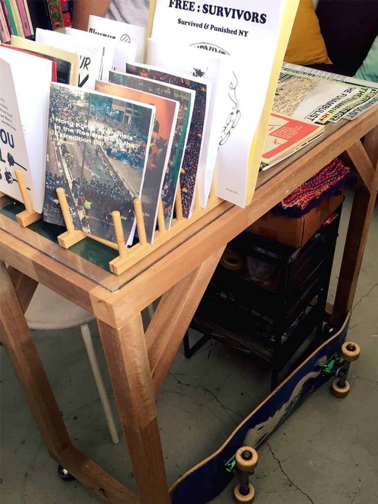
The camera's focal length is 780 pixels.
[request] Determine whether the skateboard truck at column 341, row 368 or the cardboard box is closer to the camera. Tell me briefly.
[reply] The cardboard box is closer.
[request] How far apart are the spot at pixel column 368, row 168 and the spot at pixel column 290, row 215 in real space, point to point? Tell me briefly.
[reply] Around 0.38 metres, point to point.
[request] How far away does the spot at pixel column 368, row 168 sit from the point where this was shot? Tell me briefly.
[reply] The spot at pixel column 368, row 168 sits about 2.23 metres away.
[request] The spot at pixel column 290, row 215 or the spot at pixel column 213, row 116, which one's closer? Tell me briefly.
[reply] Going with the spot at pixel column 213, row 116.
[request] Give me the range from the camera to the spot at pixel column 26, row 424. Tell me briefly.
[reply] It's 2.47 metres away.
